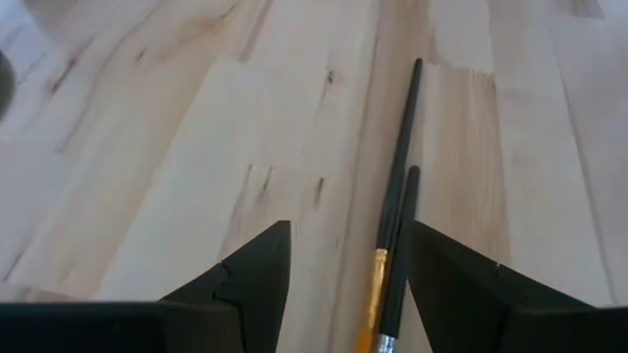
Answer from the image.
(1) Is the camera closer to the spot at pixel [380, 83] than to the spot at pixel [141, 190]? Answer yes or no.
Solution: no
(2) Is the camera closer to the spot at pixel [92, 126] than to the spot at pixel [445, 325]? Answer yes or no.
Solution: no
(3) Is the camera closer to the spot at pixel [207, 102] than to the spot at pixel [576, 285]? Answer yes or no.
Solution: no
